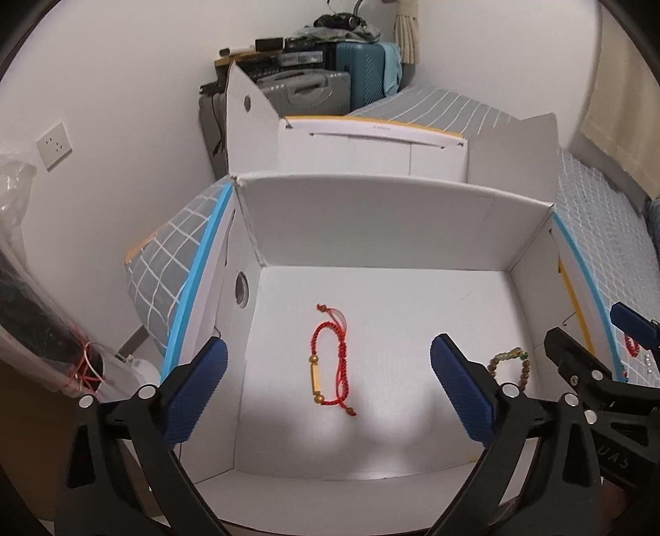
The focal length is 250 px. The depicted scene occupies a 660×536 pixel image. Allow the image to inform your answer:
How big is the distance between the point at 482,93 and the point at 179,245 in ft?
4.254

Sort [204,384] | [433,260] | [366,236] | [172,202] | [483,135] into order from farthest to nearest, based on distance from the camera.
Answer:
[172,202], [483,135], [433,260], [366,236], [204,384]

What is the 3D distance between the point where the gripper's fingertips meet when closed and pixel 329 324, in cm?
11.4

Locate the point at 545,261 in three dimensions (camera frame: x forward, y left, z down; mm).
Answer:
(211, -249, -11)

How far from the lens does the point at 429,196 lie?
0.668ft

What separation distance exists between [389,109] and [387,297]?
0.747m

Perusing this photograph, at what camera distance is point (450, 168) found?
1.307 feet

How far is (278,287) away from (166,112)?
2.127 ft

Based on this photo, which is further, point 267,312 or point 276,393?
point 267,312

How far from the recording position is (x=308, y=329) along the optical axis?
24.4 centimetres

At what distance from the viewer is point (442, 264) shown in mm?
278

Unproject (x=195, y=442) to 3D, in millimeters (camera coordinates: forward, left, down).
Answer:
(116, 83, 107)

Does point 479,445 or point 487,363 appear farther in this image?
point 487,363

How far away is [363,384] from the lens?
0.692 feet

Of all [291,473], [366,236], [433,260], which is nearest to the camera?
[291,473]

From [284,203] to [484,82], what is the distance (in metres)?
1.213

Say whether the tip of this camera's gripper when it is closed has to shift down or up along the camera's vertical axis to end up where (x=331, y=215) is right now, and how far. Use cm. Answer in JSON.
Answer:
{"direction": "up", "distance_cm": 8.5}

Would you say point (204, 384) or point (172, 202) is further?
point (172, 202)

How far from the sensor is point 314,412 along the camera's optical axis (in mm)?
196

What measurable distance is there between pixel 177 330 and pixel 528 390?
1.065 ft

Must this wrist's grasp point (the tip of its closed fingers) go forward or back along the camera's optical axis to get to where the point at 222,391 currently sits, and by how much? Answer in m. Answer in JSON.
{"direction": "forward", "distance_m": 0.038}

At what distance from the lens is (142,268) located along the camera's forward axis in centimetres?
30.6

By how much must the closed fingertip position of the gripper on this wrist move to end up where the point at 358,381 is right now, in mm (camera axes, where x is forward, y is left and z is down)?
(82, -28, 64)

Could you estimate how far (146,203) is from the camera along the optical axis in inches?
23.44

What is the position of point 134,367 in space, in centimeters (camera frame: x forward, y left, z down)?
(67.9, 71.2, 35.4)

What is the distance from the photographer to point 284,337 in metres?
0.239

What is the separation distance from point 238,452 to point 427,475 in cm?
16.7
